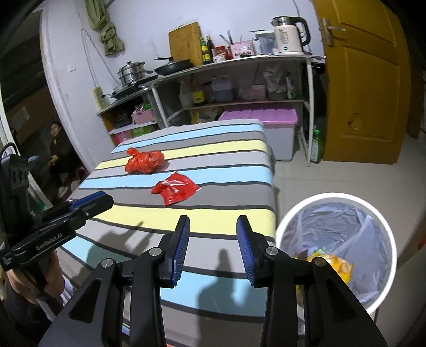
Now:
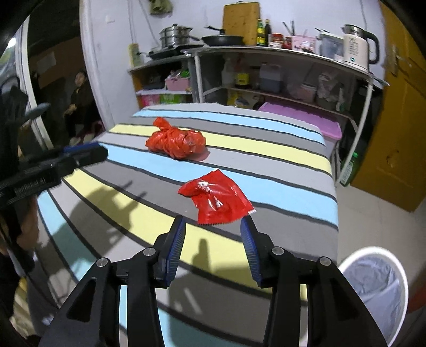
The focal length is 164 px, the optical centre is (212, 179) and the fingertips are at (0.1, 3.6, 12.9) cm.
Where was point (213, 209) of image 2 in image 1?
[172, 194]
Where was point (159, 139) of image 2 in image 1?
[133, 163]
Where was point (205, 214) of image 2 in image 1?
[168, 199]
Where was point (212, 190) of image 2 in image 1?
[172, 184]
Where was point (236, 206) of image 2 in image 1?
[188, 189]
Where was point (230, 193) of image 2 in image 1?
[184, 183]
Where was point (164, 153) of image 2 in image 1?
[139, 172]
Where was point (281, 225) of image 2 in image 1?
[219, 193]
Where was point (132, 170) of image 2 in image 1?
[119, 189]
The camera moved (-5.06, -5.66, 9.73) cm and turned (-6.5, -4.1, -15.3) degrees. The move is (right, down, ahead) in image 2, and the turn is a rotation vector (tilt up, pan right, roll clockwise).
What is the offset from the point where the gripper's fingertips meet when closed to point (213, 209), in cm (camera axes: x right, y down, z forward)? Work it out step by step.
Same point in image 1: (172, 194)
Lens distortion: small
Without the rotation = (172, 194) rotated by (6.5, 4.1, 15.3) degrees = (184, 166)
Disparity in y = 166 - 209 = -43 px
Pixels from centre = 166 - 179 = -13 px
Depth = (focal length * move down - pixels from centre * move ahead) / disparity = (164 * (-5.66) - (-13) * 9.73) / (-43) = (-928.24 - (-126.49)) / (-43) = -801.75 / (-43) = 18.6 cm
Right of the camera = (x - centre x) * depth / focal length = (213 - 212) * 18.6 / 164 = 0.1 cm
Down from the camera = (y - centre y) * depth / focal length = (209 - 179) * 18.6 / 164 = 3.4 cm
Offset = (right, down, depth) - fingertips = (0.1, 3.4, 18.6) - (0.1, 3.6, 12.9) = (0.0, -0.2, 5.7) cm
Would the fingertips close on that exact spot? no
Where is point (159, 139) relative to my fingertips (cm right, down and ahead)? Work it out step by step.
Same point in image 1: (133, 163)
Lens distortion: too large to triangulate
Depth by eye: about 27.2 cm
Right of the camera: about -9.2 cm
Down from the camera: about -6.9 cm
Offset = (right, down, depth) - fingertips = (-9.2, -6.9, 27.2) - (0.1, 3.6, 12.9) = (-9.3, -10.5, 14.3) cm
Would the fingertips close on that exact spot? no
